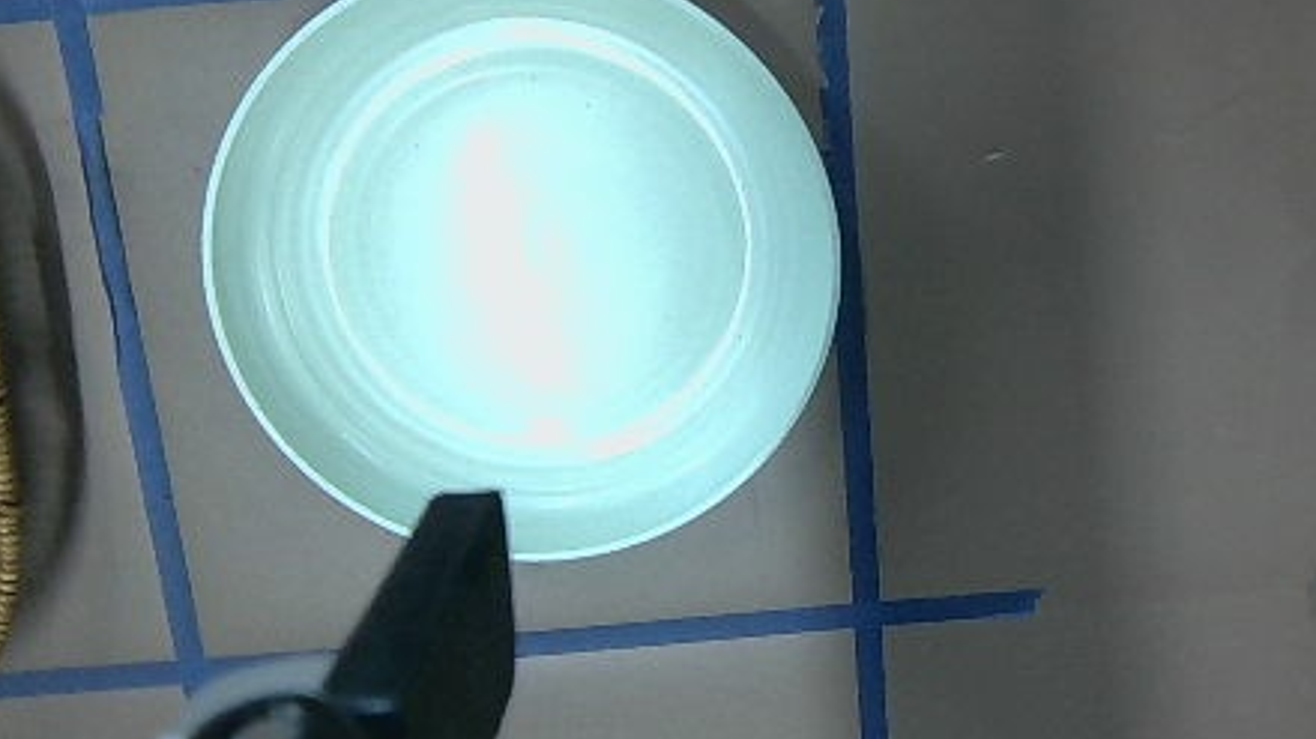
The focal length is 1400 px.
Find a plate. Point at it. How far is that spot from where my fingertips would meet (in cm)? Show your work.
Where the fingertips would meet: at (926, 527), depth ≈ 15.9 cm
Plate: at (524, 252), depth ≈ 45.4 cm
Forward = object depth − fingertip depth = 45.4 − 15.9 = 29.5 cm
Right of the fingertips ≈ -10.9 cm
Down from the fingertips ≈ -1.7 cm
Distance = √(forward² + right² + down²) = √(29.5² + (-10.9)² + (-1.7)²) = 31.5 cm
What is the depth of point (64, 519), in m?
0.476
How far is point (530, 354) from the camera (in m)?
0.462
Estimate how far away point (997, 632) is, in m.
0.502
